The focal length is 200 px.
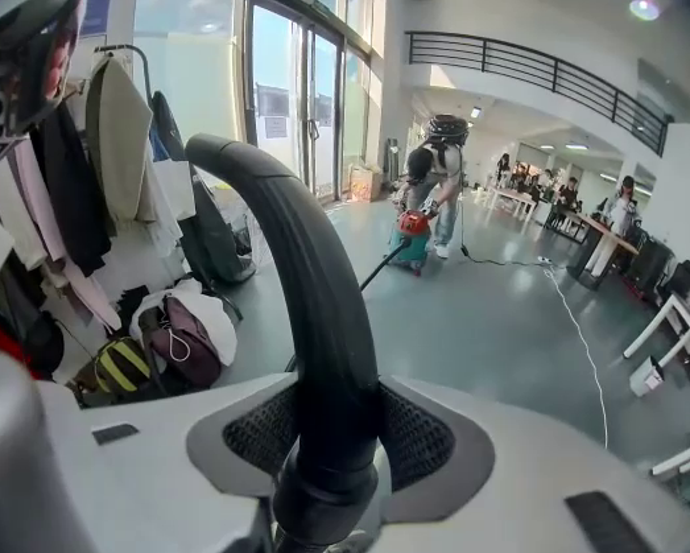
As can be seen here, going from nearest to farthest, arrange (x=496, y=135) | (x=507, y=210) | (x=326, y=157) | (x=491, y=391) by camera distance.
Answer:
1. (x=491, y=391)
2. (x=326, y=157)
3. (x=507, y=210)
4. (x=496, y=135)

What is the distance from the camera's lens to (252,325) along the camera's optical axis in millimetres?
1155

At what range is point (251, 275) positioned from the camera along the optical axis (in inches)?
60.91

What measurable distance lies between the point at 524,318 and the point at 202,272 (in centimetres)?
234.9

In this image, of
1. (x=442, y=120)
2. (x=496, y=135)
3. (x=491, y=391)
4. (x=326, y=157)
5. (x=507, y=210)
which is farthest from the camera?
(x=496, y=135)

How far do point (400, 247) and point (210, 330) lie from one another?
1365mm

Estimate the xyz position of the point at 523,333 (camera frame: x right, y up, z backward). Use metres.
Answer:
(1.304, -0.407, -1.155)

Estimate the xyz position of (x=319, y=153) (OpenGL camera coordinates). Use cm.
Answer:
(-34.3, 170.7, -253.2)

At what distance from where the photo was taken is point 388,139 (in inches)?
142.82

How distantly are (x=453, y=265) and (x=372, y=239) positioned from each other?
34.65 inches

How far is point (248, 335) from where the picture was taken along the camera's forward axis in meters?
1.089

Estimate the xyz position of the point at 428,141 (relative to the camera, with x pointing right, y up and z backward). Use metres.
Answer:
(0.676, 1.096, -1.393)

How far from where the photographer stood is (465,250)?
2.070 meters

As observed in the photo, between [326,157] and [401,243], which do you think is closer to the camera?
[401,243]

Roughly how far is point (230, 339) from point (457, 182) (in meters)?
2.051

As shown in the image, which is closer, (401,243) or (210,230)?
(210,230)

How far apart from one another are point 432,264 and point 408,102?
15.390 feet

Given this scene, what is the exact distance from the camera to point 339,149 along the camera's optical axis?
2815mm

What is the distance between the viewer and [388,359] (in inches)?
40.27

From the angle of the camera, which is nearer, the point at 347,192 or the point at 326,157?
the point at 326,157

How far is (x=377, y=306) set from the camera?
4.391 ft

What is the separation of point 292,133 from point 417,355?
97.97 inches

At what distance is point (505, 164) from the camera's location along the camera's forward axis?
12.951 feet
